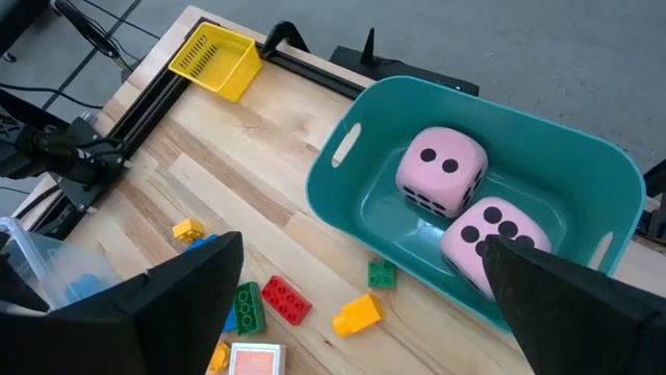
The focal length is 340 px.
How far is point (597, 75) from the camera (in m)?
1.303
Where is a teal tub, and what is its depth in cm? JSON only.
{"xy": [563, 173], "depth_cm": 34.9}
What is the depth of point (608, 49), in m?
1.325
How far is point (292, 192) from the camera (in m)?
0.513
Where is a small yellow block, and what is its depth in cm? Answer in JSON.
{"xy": [359, 316], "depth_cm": 39.0}
